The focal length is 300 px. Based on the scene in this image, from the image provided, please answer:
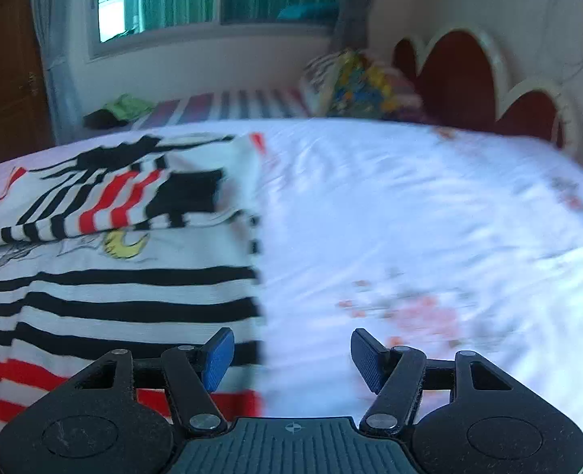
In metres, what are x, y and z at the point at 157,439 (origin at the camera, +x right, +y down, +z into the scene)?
(-0.027, 0.039, 0.045)

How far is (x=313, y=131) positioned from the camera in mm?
512

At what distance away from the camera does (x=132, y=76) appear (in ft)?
5.120

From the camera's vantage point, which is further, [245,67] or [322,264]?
[245,67]

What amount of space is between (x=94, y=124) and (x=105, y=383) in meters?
1.780

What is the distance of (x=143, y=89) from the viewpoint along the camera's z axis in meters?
1.631

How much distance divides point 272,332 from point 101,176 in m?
0.303

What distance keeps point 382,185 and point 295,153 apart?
0.141 metres

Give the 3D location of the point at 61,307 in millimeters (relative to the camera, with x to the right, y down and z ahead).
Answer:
(-203, 57, 201)

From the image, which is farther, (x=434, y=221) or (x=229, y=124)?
(x=229, y=124)

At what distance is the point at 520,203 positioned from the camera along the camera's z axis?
1.245ft

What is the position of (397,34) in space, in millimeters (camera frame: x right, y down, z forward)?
(728, -1427, 1645)

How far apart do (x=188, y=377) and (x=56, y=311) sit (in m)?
0.218

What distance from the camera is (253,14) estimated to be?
5.142ft

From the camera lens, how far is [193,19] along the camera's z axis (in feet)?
4.950

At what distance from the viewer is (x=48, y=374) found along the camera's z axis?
152 millimetres

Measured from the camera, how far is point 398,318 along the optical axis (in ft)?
0.732

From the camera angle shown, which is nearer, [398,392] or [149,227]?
[398,392]

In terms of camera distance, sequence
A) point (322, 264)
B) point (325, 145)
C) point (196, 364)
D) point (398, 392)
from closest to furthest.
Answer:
point (398, 392)
point (196, 364)
point (322, 264)
point (325, 145)

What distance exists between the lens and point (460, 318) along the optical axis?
221mm

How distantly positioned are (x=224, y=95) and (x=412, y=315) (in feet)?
6.024

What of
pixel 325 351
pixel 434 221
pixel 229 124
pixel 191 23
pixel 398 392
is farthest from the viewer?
pixel 191 23

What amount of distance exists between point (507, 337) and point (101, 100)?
226.2 cm
